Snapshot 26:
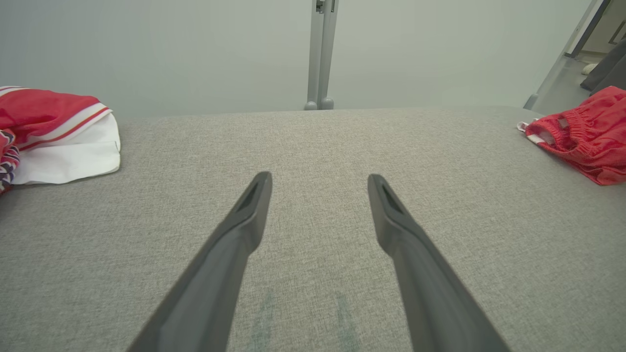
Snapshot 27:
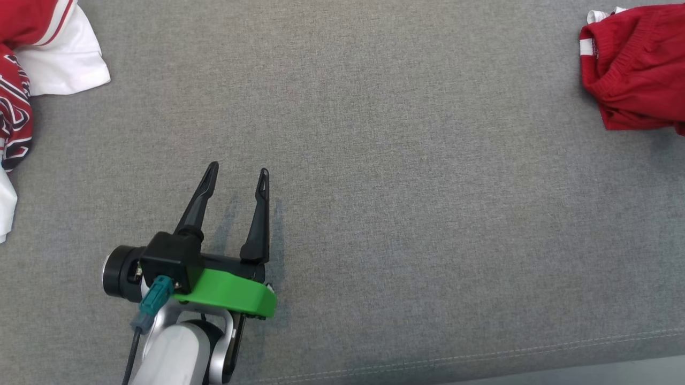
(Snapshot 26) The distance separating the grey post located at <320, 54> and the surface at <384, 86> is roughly 0.236 m.
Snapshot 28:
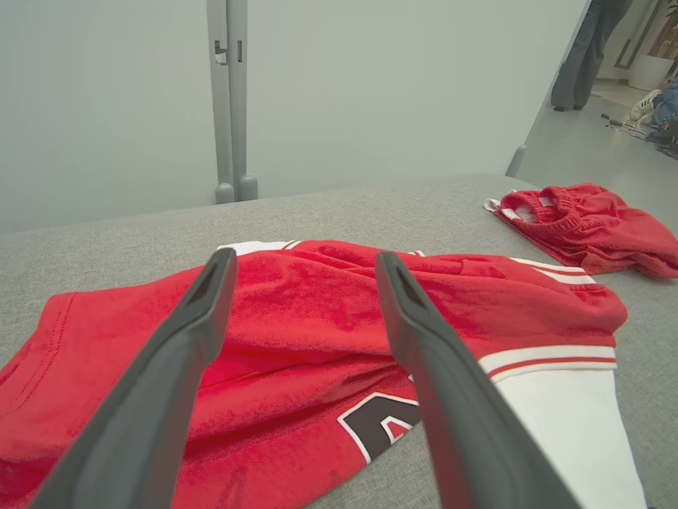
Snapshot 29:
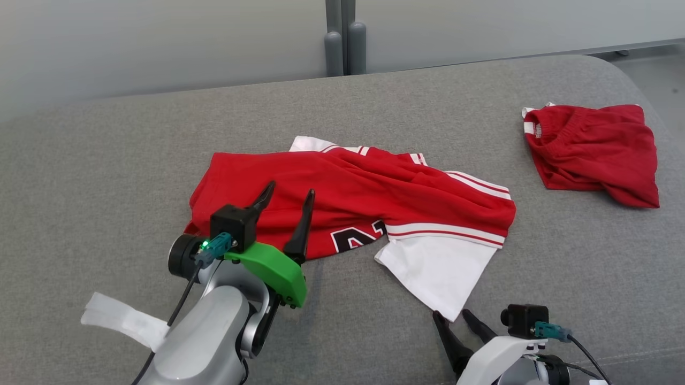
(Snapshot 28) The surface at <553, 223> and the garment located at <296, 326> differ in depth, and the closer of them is the garment located at <296, 326>.
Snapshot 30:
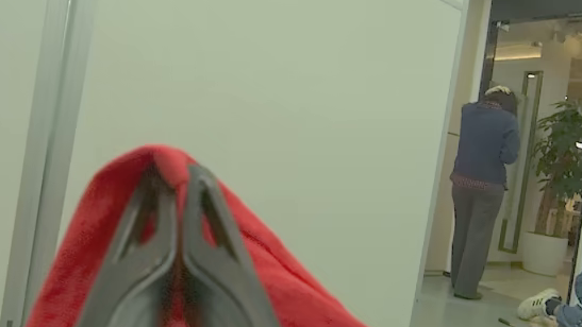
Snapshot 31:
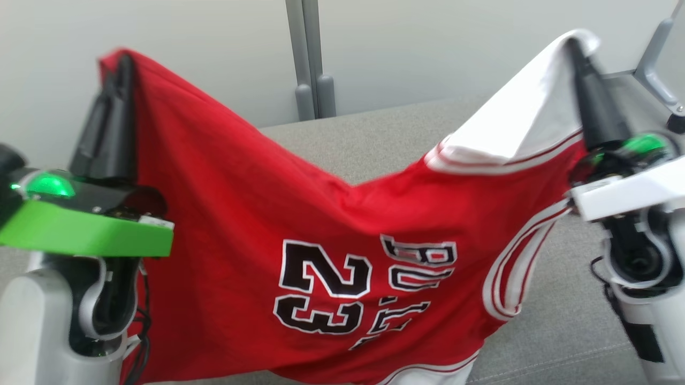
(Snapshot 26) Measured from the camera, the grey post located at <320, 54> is 0.617 m away.
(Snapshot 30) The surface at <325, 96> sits 1.082 m from the camera.
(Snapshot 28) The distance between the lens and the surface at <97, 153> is 0.519 m.
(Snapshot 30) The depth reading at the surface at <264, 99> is 0.968 m.
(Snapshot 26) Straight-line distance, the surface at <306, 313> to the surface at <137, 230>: 0.139 m.
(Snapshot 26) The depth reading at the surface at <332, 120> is 0.355 m.
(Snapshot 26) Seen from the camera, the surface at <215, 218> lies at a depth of 0.190 m.
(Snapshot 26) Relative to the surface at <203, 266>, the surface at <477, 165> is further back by 0.217 m.
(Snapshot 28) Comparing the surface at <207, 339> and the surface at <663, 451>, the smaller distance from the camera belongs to the surface at <207, 339>.
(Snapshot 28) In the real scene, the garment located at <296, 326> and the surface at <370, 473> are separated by 0.085 m, point to point.
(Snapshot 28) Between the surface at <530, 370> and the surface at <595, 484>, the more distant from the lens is the surface at <530, 370>.
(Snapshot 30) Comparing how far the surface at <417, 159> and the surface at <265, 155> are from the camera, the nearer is the surface at <265, 155>.
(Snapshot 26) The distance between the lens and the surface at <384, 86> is 0.732 m.
